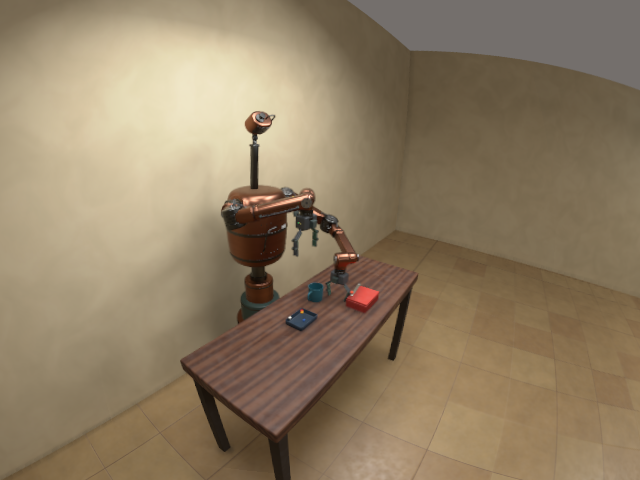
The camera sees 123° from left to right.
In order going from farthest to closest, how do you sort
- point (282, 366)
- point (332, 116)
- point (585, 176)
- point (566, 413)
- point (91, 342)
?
point (585, 176) → point (332, 116) → point (566, 413) → point (91, 342) → point (282, 366)

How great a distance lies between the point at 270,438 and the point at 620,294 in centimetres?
582.0

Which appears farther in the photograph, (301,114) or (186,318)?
(301,114)

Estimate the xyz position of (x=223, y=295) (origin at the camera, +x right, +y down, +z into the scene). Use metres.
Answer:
(-0.785, 0.451, 2.315)

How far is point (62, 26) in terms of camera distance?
804 millimetres

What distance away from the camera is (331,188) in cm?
331.4

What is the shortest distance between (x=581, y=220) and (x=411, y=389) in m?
4.133

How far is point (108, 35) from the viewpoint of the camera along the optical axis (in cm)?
103.9

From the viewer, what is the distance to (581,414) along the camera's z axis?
1.515 metres

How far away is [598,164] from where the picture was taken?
3.154 metres

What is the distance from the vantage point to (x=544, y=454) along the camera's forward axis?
1302 millimetres

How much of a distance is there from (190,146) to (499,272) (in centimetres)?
441.7

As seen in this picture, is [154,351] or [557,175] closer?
[154,351]

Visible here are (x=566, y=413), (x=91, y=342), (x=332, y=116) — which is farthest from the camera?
(x=332, y=116)

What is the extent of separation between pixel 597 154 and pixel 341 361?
5.025m

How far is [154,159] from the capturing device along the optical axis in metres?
1.549

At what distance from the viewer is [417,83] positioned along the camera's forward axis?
14.896ft

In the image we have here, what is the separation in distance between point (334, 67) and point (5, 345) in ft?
11.659

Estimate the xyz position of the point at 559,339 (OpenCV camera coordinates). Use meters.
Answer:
(2.692, 1.118, 2.468)

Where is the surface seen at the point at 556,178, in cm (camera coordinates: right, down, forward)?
(379.2, -98.6, 367.0)

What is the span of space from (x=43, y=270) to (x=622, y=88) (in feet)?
22.427

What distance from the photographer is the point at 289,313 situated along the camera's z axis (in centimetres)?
162.1

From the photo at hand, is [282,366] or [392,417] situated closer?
[282,366]
